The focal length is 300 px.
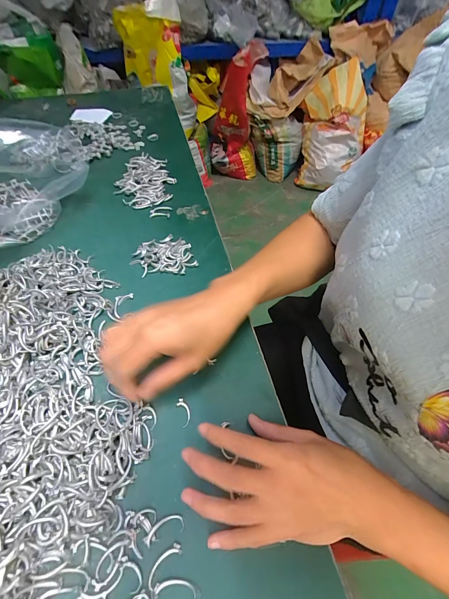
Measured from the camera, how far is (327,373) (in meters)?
0.385

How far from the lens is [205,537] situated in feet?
0.752

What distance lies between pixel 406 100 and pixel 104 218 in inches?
15.13

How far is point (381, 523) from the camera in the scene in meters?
0.215

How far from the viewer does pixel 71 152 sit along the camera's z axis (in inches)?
20.24

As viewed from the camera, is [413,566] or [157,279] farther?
[157,279]

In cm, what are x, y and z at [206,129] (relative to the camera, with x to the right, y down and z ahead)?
(-10.2, -97.2, 169.5)

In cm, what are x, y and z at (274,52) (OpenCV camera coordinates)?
(26.0, -128.0, 154.0)

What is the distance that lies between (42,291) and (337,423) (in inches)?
14.93

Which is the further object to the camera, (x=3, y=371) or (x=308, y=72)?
(x=308, y=72)

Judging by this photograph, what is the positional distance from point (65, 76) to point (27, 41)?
0.150 m

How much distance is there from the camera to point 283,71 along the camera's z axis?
5.172ft

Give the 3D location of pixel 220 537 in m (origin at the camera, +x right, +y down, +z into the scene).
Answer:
(-0.003, 0.177, 0.222)

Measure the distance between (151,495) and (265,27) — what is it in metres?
2.048

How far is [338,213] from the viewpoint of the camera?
320 mm

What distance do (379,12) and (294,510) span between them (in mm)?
2279

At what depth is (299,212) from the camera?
5.338 ft

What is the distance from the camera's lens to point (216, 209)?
64.59 inches

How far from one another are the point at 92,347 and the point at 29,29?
1549 millimetres

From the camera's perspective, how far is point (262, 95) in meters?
1.685

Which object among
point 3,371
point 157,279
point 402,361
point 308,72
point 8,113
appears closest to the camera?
point 402,361

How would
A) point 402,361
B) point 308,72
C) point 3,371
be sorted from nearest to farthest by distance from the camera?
point 402,361
point 3,371
point 308,72

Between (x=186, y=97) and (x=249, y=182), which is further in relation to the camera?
(x=249, y=182)
